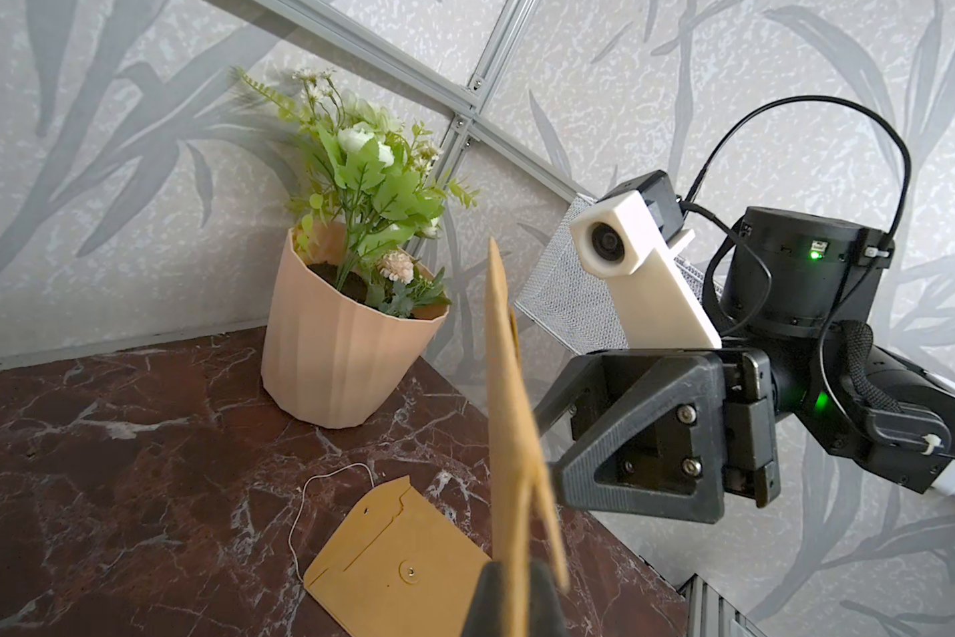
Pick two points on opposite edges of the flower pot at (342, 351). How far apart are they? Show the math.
Physical size ~ 16.1 cm
Edge pixels: (270, 312), (401, 376)
Size in the image = sqrt((401 - 270)**2 + (376 - 312)**2) = 146 px
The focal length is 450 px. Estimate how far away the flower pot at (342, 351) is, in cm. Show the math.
Distance from the camera = focal length * physical size / size in the image = 450 * 16.1 / 146 = 49.6 cm
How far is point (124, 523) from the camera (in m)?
0.368
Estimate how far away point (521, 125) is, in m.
0.762
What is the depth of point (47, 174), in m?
0.392
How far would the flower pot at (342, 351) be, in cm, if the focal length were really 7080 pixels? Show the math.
Distance from the camera = focal length * physical size / size in the image = 7080 * 16.1 / 146 = 780.7 cm
